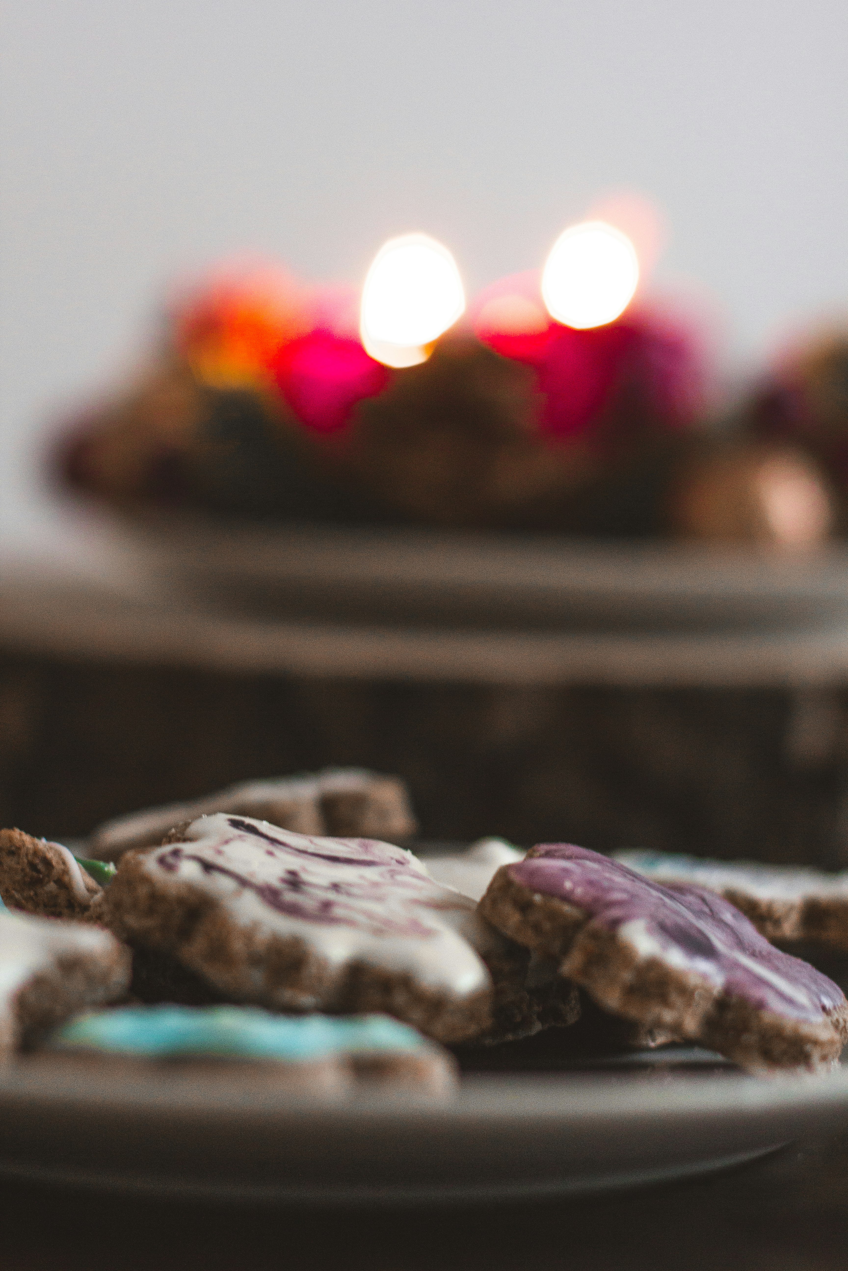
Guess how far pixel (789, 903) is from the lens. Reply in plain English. From the lens, pixel (789, 903) is about 355 mm away.
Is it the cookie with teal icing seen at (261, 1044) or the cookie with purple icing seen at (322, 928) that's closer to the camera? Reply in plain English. Of the cookie with teal icing seen at (261, 1044) and the cookie with purple icing seen at (322, 928), the shallower in depth is the cookie with teal icing.
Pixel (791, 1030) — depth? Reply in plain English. The camera is separated from pixel (791, 1030) by 271 mm.
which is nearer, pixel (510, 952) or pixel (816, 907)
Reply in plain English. Between pixel (510, 952) and pixel (816, 907), the one that comes first in depth is pixel (510, 952).
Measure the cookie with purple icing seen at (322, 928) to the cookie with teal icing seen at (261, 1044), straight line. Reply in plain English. As the crow flies, the cookie with purple icing seen at (322, 928) to the cookie with teal icing seen at (261, 1044) is 37 mm.
